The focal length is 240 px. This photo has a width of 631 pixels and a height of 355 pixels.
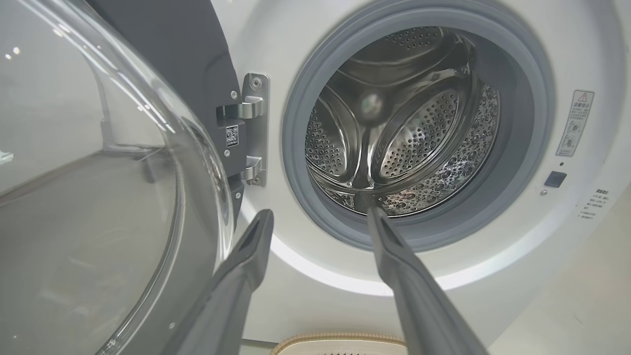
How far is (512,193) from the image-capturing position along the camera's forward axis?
0.277 m

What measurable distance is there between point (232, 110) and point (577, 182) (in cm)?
37.4

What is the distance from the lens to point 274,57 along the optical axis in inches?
8.58

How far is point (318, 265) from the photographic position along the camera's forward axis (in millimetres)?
354

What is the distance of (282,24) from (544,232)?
375 mm

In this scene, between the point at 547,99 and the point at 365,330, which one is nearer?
the point at 547,99

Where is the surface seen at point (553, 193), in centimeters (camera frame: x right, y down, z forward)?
(27.7, 2.7, 27.3)

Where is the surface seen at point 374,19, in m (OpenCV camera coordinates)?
(0.050, -0.127, 0.203)

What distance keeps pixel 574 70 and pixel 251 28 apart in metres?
0.298

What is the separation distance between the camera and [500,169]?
0.294m

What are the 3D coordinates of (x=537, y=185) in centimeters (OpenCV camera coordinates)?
(25.5, 1.7, 27.2)

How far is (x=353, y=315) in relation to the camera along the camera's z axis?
1.161 ft

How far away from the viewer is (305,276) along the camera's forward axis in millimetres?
348

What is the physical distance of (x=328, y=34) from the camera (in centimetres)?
20.8

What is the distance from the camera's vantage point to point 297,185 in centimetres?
28.8

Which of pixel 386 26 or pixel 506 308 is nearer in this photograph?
pixel 386 26

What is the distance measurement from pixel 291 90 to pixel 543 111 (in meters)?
0.250

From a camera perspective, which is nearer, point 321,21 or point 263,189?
point 321,21

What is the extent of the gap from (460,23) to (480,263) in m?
0.295

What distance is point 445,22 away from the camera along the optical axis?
0.672ft

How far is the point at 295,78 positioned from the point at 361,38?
67 millimetres
